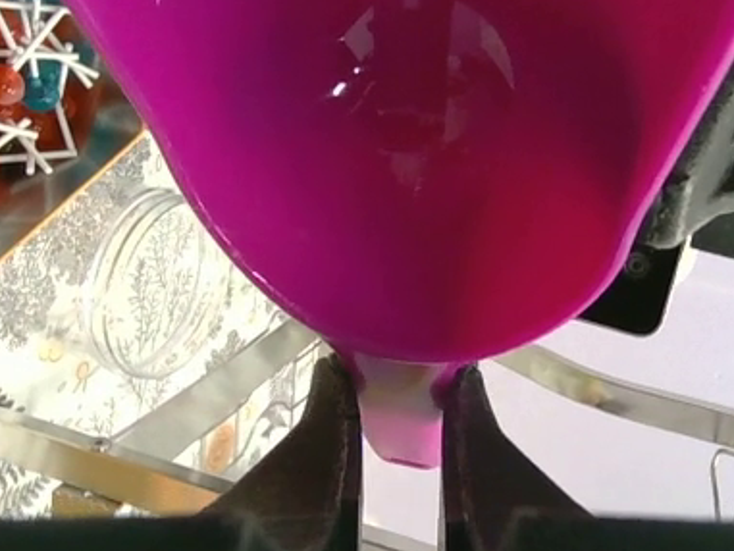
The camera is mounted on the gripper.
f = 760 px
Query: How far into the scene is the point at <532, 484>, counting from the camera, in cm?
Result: ~8.5 centimetres
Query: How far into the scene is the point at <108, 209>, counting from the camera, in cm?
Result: ~37.8 centimetres
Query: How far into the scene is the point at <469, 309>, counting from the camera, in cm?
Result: ~10.2 centimetres
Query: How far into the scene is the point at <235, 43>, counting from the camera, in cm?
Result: ~9.3 centimetres
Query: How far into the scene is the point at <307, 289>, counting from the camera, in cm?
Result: ~10.4 centimetres
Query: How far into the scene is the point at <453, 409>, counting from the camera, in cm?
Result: ~11.3 centimetres
